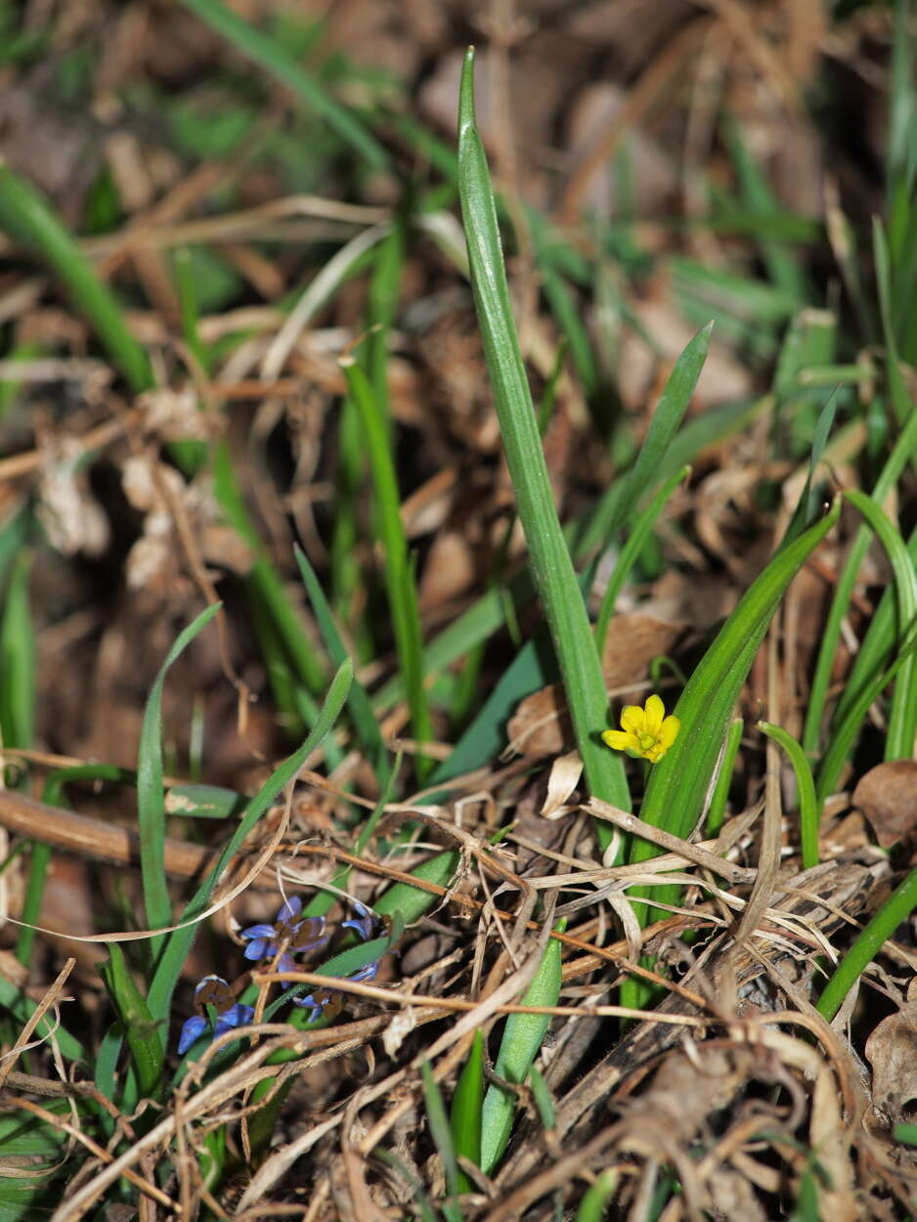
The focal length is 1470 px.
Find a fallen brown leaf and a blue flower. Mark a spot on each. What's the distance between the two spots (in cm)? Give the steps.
Fallen brown leaf: pixel (618, 671), depth: about 36.8 cm
Blue flower: pixel (285, 935), depth: about 32.0 cm
Gap in the image plane: about 9.5 cm
Depth gap = 36.8 - 32.0 = 4.8 cm
Total distance = sqrt(gap in the image plane^2 + depth gap^2) = sqrt(9.5^2 + 4.8^2) = 10.6 cm
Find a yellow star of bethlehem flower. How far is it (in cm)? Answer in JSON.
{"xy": [644, 731], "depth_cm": 30.3}
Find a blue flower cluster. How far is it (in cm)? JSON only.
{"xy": [269, 947], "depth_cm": 32.3}
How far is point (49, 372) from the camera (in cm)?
48.7
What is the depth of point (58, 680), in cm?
49.6
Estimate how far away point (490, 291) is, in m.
0.29
